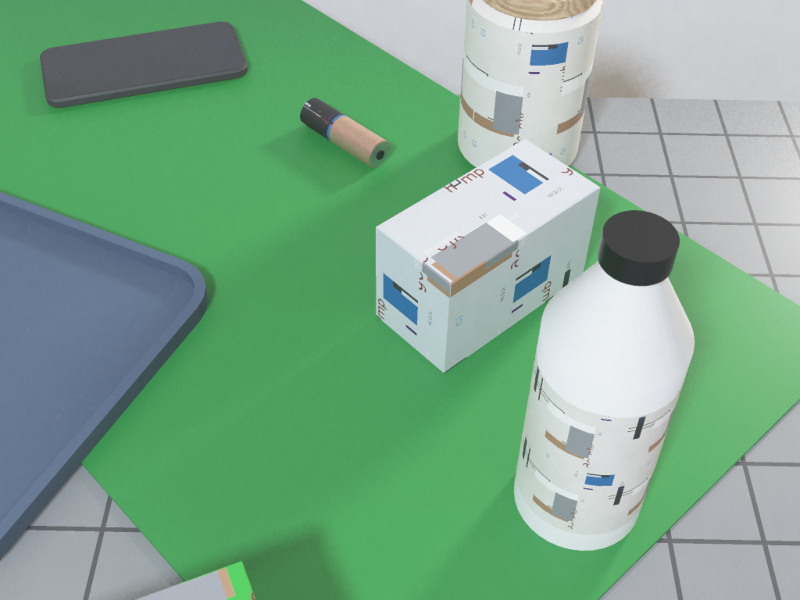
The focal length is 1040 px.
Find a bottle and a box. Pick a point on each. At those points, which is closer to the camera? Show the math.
Bottle: pixel (604, 388), depth ≈ 42.7 cm
Box: pixel (483, 252), depth ≈ 55.8 cm
Compare the depths: 42.7 < 55.8
Answer: bottle
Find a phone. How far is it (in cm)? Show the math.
Pixel: (141, 64)
Opposite edges: (43, 79), (241, 46)
Size in pixels = √((241 - 43)² + (79 - 46)²) = 201 px
Physical size ≈ 15.0 cm
Distance from the camera = focal length × physical size / size in pixels = 1040 × 15.0 / 201 = 77.6 cm
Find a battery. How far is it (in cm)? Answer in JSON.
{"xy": [344, 132], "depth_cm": 71.7}
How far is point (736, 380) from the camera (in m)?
0.594
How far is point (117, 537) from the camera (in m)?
0.523
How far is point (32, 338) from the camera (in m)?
0.605
